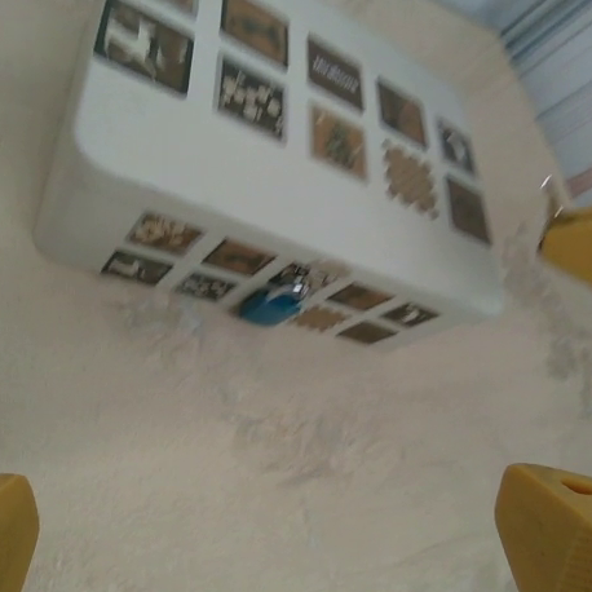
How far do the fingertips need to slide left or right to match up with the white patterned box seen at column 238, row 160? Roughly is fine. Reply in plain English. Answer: The lateral offset of the white patterned box seen at column 238, row 160 from the gripper fingertips is 1cm to the left.
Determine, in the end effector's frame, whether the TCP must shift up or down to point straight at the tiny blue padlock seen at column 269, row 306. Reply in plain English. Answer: For pointing at the tiny blue padlock seen at column 269, row 306, the required vertical shift in gripper coordinates is down.
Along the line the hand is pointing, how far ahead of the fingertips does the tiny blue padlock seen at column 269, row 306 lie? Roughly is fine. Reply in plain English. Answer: Counting only the direction the gripper points, the tiny blue padlock seen at column 269, row 306 is ahead of the jaw tips by 17cm.
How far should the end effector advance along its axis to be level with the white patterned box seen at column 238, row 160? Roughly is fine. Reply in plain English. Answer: In the pointing direction, the distance still to close between the jaws and the white patterned box seen at column 238, row 160 is 15cm.
